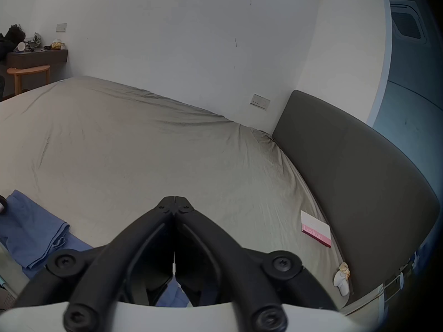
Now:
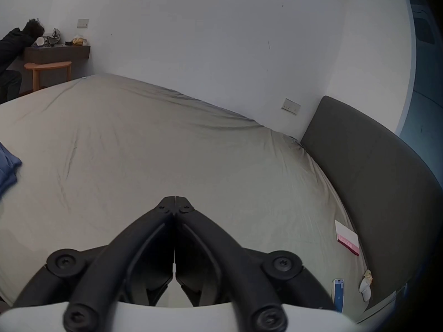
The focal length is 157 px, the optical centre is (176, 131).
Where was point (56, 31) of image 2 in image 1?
[36, 35]
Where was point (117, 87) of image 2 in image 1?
[90, 89]
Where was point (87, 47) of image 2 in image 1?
[65, 51]
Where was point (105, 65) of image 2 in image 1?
[82, 68]
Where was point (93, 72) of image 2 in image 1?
[70, 75]
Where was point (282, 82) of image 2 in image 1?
[250, 78]
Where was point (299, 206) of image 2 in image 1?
[257, 196]
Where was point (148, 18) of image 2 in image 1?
[121, 22]
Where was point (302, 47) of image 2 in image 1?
[270, 44]
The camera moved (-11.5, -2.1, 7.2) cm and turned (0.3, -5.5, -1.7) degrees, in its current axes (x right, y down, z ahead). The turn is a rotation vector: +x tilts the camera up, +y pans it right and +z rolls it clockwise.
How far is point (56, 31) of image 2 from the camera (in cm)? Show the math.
In image 1: (36, 35)
Lens distortion: too large to triangulate
Depth ≈ 118.2 cm
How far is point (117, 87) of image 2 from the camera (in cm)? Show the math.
In image 1: (90, 89)
Lens distortion: too large to triangulate
Depth ≈ 106.7 cm
